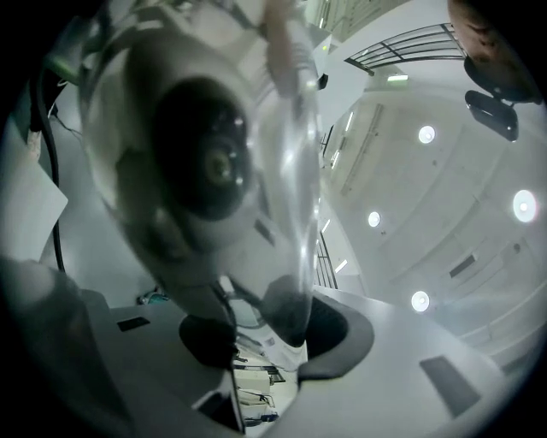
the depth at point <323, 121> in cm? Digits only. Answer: 384
